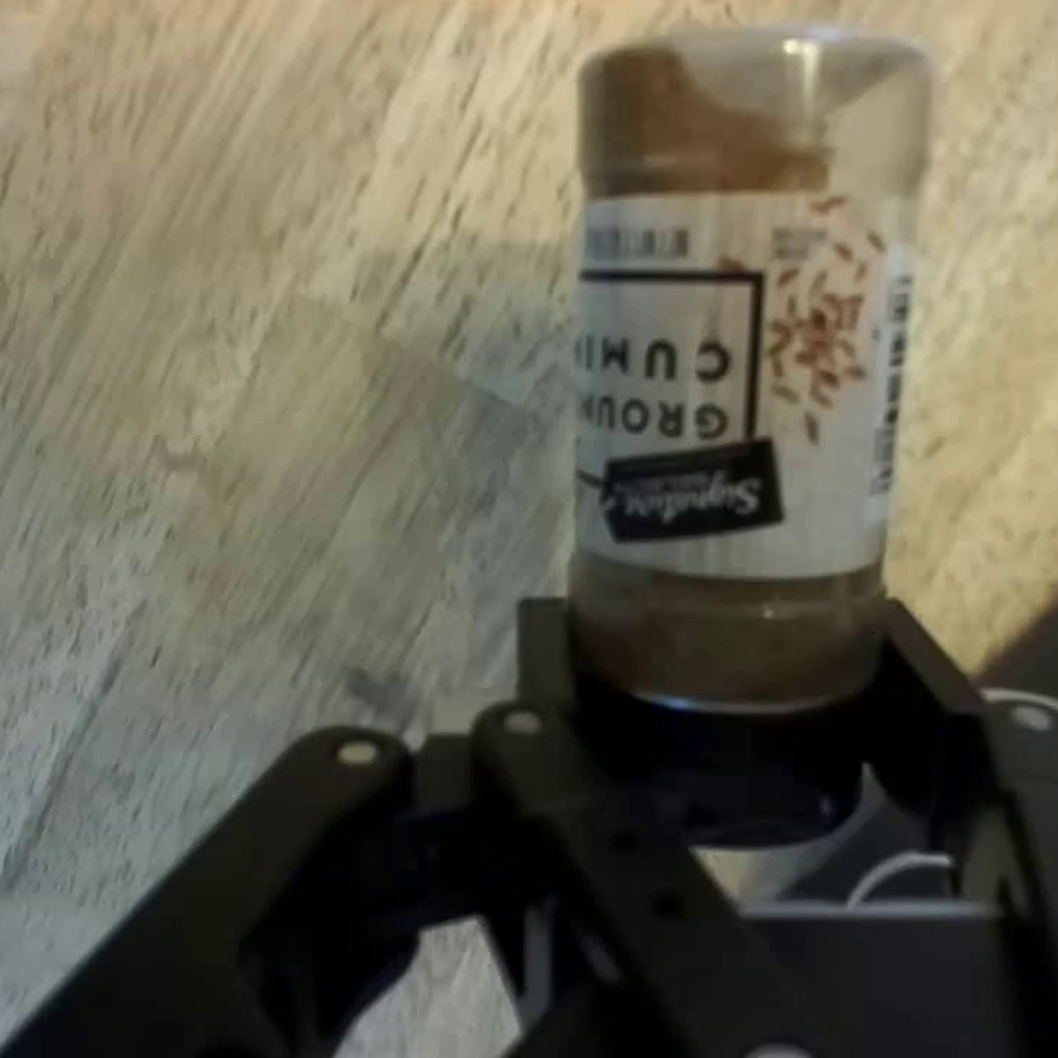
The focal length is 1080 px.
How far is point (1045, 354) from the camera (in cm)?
28.7
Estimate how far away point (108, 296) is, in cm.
23.4
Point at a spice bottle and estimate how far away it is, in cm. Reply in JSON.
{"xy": [756, 127], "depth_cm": 12.3}
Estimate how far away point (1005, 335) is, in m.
0.283
